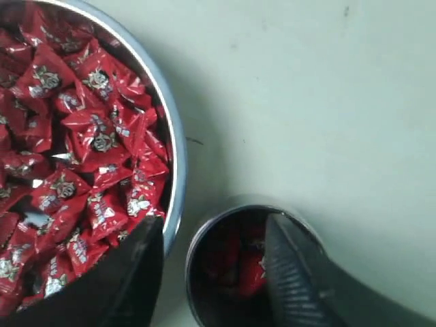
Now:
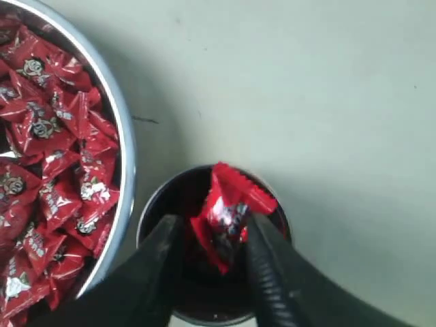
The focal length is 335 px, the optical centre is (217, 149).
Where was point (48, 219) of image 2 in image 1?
[94, 228]
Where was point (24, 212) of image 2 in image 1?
[72, 218]
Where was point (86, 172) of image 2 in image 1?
[135, 188]
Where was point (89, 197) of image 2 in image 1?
[135, 214]
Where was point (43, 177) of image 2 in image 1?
[94, 186]
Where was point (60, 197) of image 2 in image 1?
[107, 209]
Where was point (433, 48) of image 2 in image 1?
out of view
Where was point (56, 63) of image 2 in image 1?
[121, 81]
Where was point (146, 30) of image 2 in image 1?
[207, 56]
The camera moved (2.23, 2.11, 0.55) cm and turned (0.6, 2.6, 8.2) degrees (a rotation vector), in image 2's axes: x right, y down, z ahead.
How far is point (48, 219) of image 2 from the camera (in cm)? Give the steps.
In image 1: (94, 228)
Lens distortion: small
Corrected for the turn = (94, 228) rotated by (-0.6, -2.6, -8.2) degrees = (89, 251)
Disparity in x = 89 − 48 = 41 px
Pixels from centre = 89 − 217 = -128 px
Depth = (focal length × move right − pixels from centre × move ahead) / disparity = (335 × 2.23 − (-128) × 0.55) / 41 = (747.05 − (-70.4)) / 41 = 817.45 / 41 = 19.9 cm
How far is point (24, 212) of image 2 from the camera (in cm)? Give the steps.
In image 1: (72, 218)
Lens distortion: small
Corrected for the turn = (72, 218) rotated by (-0.6, -2.6, -8.2) degrees = (65, 245)
Disparity in x = 65 − 24 = 41 px
Pixels from centre = 65 − 217 = -152 px
Depth = (focal length × move right − pixels from centre × move ahead) / disparity = (335 × 2.23 − (-152) × 0.55) / 41 = (747.05 − (-83.6)) / 41 = 830.65 / 41 = 20.3 cm
